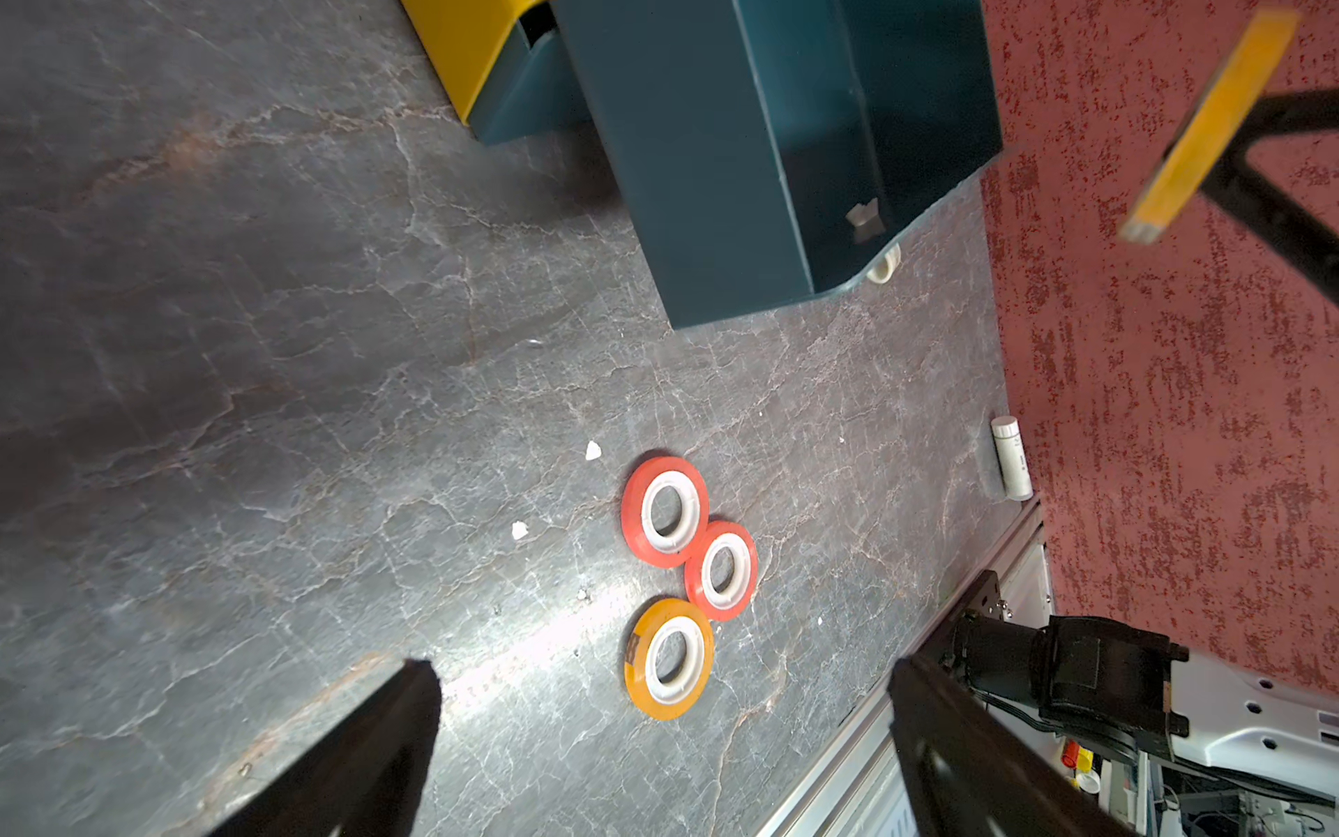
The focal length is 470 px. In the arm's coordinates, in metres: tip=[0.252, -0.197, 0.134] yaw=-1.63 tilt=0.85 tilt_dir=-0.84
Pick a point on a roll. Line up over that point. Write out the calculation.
Roll: pixel (662, 699)
Spot straight below the gripper: (475, 571)
Offset right in the image ≈ 0.094 m
Offset up in the image ≈ -0.072 m
Image right, in the arm's axes = (cos(yaw), sin(yaw)) = (cos(-1.63), sin(-1.63)) = (-0.059, -0.998)
Image up, in the arm's axes = (-sin(yaw), cos(yaw)) = (0.998, -0.059)
Move = offset right × image right + offset up × image up = 0.094 × (-0.059, -0.998) + (-0.072) × (0.998, -0.059) = (-0.077, -0.090) m
Target = tip + move = (0.252, -0.197) + (-0.077, -0.090) = (0.175, -0.287) m
Distance to move = √((-0.077)² + (-0.090)²) = 0.118 m
Already lined up (within 0.02 m)? 0.118 ≥ 0.02, so no
